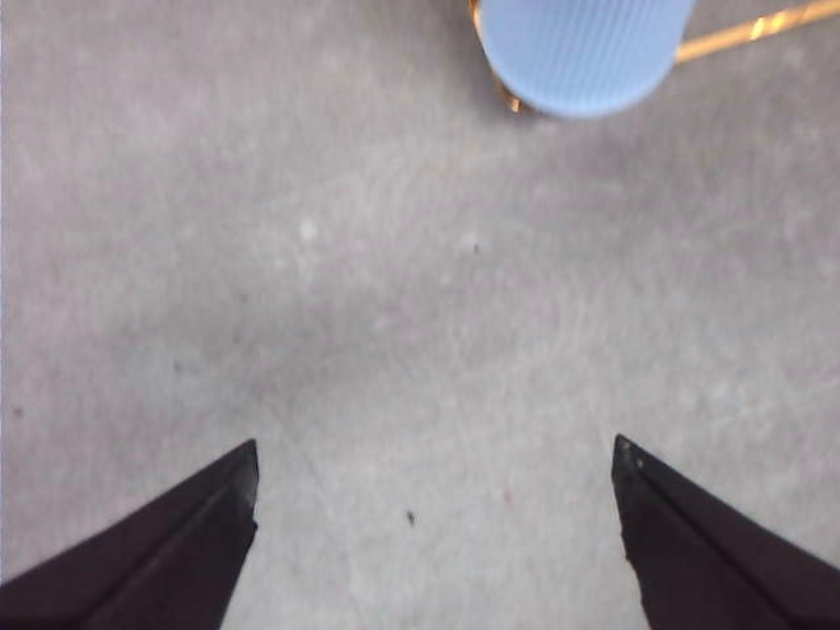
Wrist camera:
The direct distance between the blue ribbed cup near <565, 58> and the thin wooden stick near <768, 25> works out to 152 mm.
